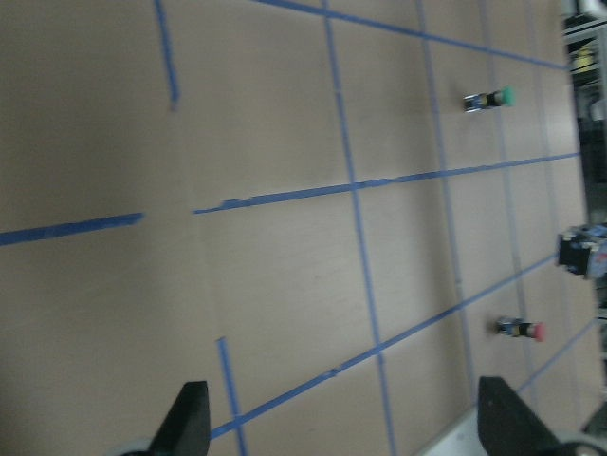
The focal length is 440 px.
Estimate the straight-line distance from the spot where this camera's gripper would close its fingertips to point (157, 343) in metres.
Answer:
0.304

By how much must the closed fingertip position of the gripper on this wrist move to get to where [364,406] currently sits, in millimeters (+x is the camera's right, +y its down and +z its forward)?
(60, 159, 381)

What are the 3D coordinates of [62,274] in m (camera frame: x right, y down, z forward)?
(-0.210, 0.038, 0.378)

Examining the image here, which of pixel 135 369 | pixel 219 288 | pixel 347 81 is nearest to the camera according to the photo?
pixel 135 369

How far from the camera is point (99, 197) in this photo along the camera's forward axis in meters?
0.391

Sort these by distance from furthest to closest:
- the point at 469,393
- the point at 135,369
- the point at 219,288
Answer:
the point at 469,393 → the point at 219,288 → the point at 135,369

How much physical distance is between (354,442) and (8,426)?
0.364 meters

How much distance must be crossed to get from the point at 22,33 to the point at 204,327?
301 mm

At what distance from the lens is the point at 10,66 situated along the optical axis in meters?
0.356

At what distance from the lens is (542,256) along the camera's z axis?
0.720 metres

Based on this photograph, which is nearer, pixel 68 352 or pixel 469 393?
pixel 68 352

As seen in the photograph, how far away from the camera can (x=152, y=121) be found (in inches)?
16.21

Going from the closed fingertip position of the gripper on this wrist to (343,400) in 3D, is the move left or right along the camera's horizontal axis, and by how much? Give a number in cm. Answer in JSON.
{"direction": "right", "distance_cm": 3.3}

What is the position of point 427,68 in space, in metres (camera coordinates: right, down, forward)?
(0.162, -0.215, 0.587)

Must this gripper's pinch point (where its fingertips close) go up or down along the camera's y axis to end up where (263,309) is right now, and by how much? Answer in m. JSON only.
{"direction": "down", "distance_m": 0.027}

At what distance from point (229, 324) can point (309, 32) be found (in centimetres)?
33.2

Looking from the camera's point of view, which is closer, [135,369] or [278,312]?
[135,369]

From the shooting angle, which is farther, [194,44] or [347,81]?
[347,81]

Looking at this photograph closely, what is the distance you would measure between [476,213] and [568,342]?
331mm

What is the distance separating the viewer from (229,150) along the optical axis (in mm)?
449

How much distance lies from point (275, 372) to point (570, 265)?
1.426ft

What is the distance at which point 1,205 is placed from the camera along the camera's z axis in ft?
1.166

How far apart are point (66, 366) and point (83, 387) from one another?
2.4 centimetres

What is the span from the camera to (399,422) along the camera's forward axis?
0.569 metres

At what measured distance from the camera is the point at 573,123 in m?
0.787

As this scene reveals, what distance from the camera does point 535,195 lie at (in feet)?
2.338

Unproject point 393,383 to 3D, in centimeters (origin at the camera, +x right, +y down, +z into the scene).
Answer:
(11.1, 19.6, 56.3)
